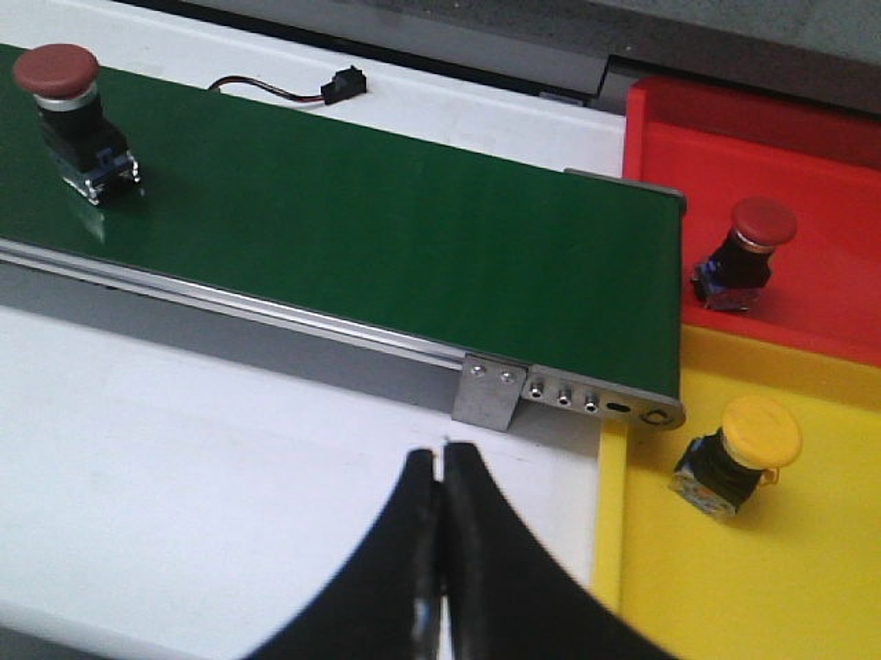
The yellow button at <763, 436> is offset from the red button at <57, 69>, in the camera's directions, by 13.1 in to the right, 6.8 in down and 0.1 in back.
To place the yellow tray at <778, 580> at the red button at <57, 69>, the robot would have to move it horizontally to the left in the image.
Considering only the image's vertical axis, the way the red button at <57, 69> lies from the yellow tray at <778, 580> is up.
